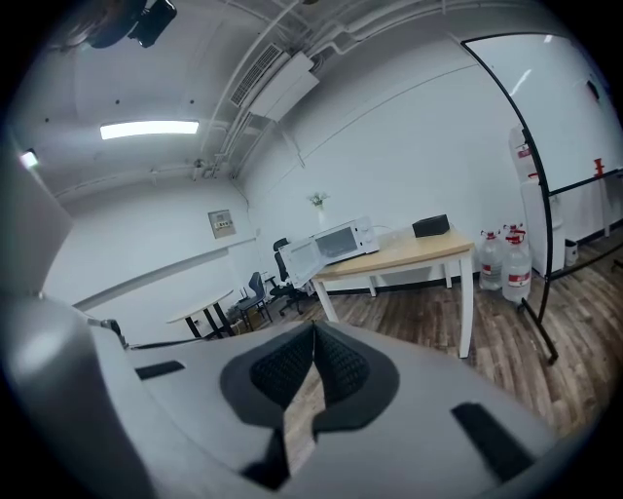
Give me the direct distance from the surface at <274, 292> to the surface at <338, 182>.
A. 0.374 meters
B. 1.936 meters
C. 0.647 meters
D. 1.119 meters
B
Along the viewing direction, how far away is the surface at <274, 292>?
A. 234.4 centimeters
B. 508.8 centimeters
A
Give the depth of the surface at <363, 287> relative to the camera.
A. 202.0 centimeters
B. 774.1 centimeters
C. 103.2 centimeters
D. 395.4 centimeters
A
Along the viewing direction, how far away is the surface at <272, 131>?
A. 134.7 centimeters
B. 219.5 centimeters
B
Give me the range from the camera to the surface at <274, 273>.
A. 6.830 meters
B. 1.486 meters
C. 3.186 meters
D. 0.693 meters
C
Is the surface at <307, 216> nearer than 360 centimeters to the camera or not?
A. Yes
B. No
A
